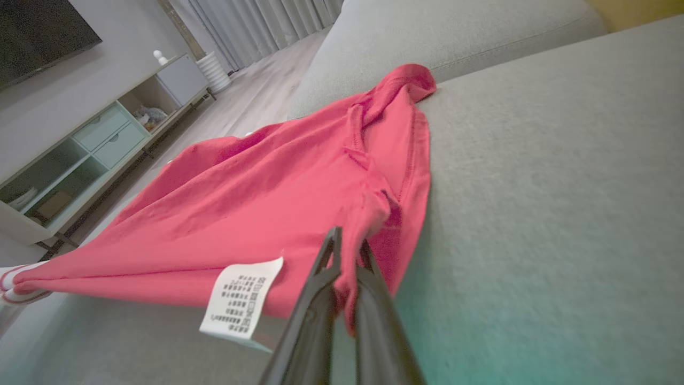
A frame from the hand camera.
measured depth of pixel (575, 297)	101 millimeters
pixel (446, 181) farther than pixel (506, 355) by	68 millimeters
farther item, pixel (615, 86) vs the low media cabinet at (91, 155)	The low media cabinet at (91, 155)
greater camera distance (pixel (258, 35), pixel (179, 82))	Pixel (258, 35)
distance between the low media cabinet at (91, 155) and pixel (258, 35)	2476 millimeters
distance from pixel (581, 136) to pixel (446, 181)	80 millimeters
